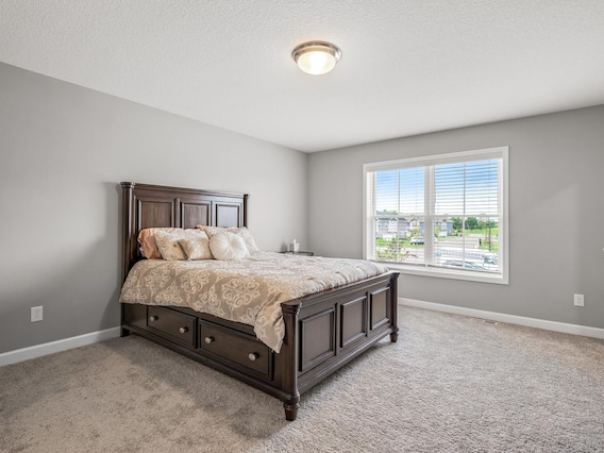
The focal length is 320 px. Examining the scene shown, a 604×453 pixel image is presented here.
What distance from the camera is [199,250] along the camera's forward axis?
10.8 ft

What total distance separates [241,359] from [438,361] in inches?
66.4

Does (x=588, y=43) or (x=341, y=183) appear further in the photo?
(x=341, y=183)

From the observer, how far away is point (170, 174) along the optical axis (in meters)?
3.76

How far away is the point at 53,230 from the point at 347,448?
2991 millimetres

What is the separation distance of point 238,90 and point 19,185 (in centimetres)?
206

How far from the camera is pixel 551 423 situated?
1.91 metres

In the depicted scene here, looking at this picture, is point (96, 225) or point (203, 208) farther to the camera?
point (203, 208)

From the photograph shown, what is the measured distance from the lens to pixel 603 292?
3317 mm

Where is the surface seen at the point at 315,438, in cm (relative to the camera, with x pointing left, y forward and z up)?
(-7, 177, -117)

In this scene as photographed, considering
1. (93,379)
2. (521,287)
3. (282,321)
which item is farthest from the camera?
(521,287)

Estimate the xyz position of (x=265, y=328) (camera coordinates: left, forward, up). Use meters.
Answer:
(0.23, 2.00, -0.63)

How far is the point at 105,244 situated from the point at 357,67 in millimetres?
2931

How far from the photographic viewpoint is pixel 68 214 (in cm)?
300

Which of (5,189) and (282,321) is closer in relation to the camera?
(282,321)

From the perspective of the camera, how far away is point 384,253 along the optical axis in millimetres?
5046

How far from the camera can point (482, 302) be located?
4050 mm

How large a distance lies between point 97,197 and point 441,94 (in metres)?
3.54

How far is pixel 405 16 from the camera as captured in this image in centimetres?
198

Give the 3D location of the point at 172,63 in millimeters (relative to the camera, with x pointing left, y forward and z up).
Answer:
(1039, 2592, 1313)

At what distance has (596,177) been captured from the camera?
338 centimetres

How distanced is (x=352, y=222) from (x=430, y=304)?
1688mm

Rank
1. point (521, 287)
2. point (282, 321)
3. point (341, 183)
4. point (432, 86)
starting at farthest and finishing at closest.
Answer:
point (341, 183) > point (521, 287) > point (432, 86) > point (282, 321)
